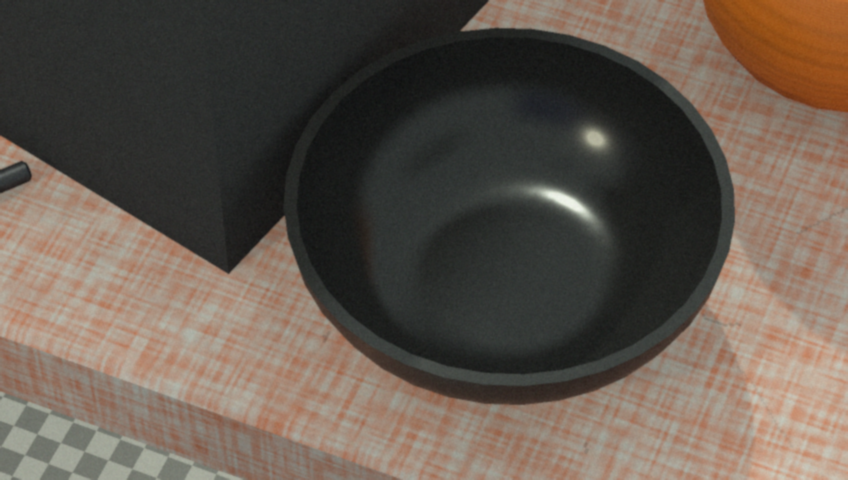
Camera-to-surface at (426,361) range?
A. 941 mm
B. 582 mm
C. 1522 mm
B. 582 mm
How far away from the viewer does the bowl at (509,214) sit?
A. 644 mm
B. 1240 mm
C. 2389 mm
A. 644 mm
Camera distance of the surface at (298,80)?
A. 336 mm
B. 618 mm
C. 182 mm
B. 618 mm
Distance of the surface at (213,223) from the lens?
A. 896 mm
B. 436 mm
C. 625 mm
C. 625 mm
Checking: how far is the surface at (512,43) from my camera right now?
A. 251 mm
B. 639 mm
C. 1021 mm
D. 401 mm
B. 639 mm
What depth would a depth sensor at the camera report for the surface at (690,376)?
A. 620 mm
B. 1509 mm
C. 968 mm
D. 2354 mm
A. 620 mm
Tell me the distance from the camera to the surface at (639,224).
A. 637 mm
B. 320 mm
A. 637 mm
